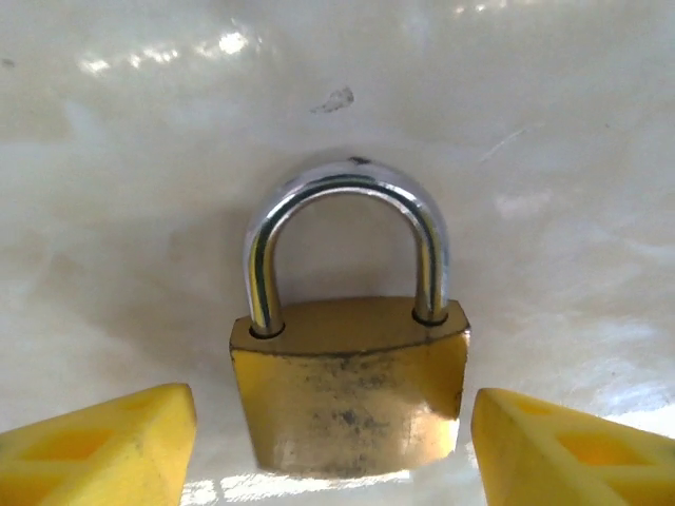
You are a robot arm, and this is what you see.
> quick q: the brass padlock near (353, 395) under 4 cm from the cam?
no
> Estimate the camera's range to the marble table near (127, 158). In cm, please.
7.4 cm
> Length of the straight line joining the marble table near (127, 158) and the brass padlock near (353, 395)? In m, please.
0.062 m
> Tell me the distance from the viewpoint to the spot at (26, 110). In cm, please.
6.9 cm
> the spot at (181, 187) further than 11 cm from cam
no
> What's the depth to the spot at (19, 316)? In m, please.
0.090 m
